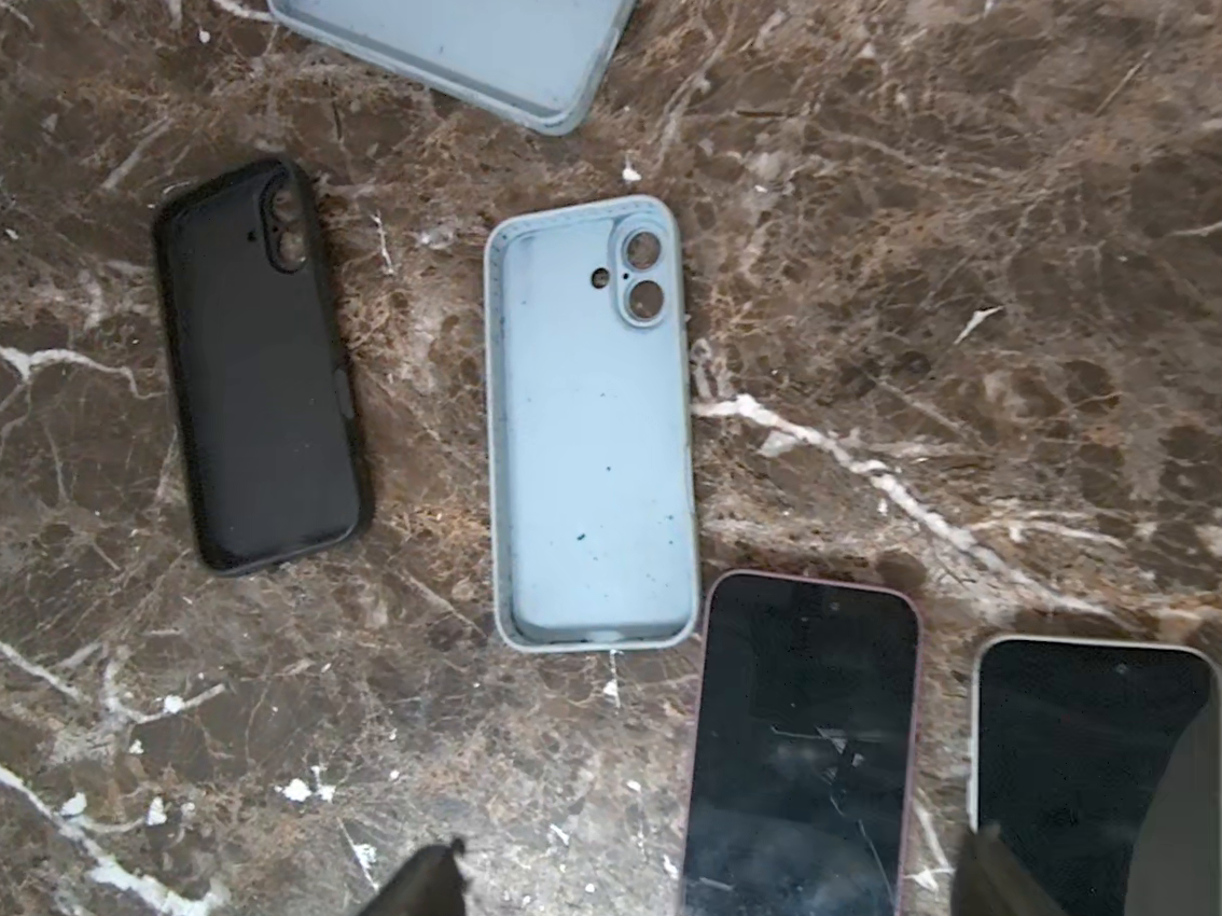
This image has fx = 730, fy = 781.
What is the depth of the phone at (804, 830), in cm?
23.1
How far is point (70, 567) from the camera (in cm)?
30.1
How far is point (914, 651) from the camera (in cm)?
22.9
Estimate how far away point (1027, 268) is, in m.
0.244
